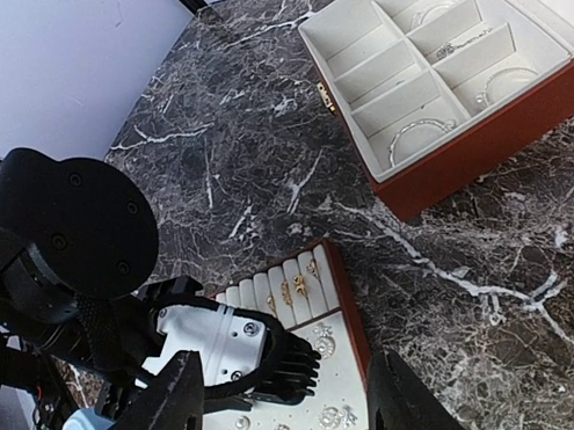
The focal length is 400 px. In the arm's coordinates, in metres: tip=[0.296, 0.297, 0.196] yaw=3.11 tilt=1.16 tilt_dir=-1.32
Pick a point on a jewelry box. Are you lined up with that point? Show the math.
Jewelry box: pixel (469, 24)
Going straight down, the gripper lands at: (440, 387)
Offset right in the image ≈ 0.102 m
Offset up in the image ≈ 0.298 m
Image right, in the arm's axes = (cos(yaw), sin(yaw)) = (cos(3.11), sin(3.11)) = (-1.000, 0.032)
Image up, in the arm's axes = (-sin(yaw), cos(yaw)) = (-0.032, -1.000)
Move = offset right * image right + offset up * image up = 0.102 * (-1.000, 0.032) + 0.298 * (-0.032, -1.000) = (-0.112, -0.295) m
New position = tip + move = (0.296, 0.297) + (-0.112, -0.295) = (0.184, 0.002) m
Distance to move = sqrt((-0.112)^2 + (-0.295)^2) = 0.316 m
Lined up (within 0.02 m)? 0.316 >= 0.02, so no
